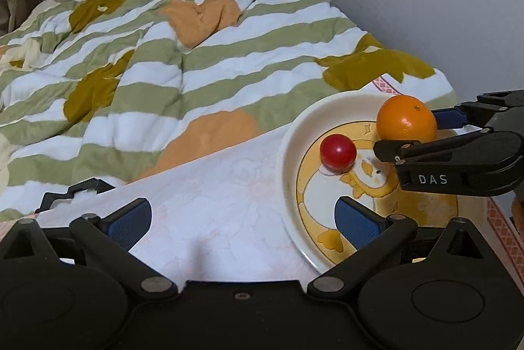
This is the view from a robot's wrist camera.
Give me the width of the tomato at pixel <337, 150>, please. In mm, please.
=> To fit around the tomato at pixel <337, 150>, the fingers should spread 34 mm.
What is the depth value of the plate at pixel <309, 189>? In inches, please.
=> From the viewpoint of this photo, the plate at pixel <309, 189> is 9.5 in away.
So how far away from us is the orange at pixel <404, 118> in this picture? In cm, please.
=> The distance from the camera to the orange at pixel <404, 118> is 21.5 cm.
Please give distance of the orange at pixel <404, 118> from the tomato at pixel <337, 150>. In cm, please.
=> As the crow flies, the orange at pixel <404, 118> to the tomato at pixel <337, 150> is 6.4 cm.
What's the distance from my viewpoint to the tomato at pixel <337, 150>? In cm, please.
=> Looking through the camera, the tomato at pixel <337, 150> is about 23.9 cm away.
